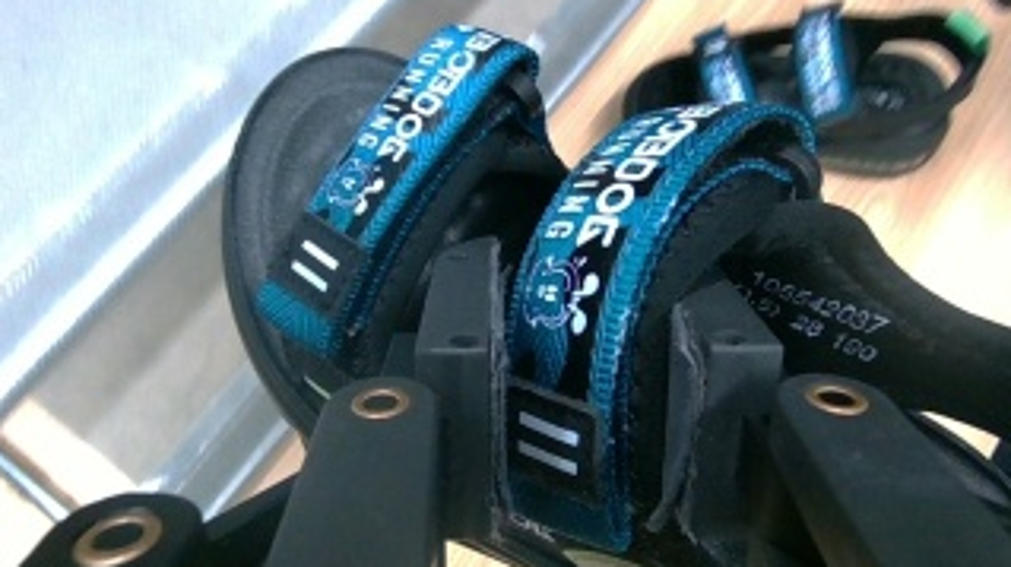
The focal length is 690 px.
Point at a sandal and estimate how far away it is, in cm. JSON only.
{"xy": [892, 134], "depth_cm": 36.2}
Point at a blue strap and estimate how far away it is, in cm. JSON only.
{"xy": [438, 112], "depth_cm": 12.3}
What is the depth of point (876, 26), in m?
0.35
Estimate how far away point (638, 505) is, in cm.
9.8
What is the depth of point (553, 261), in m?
0.10
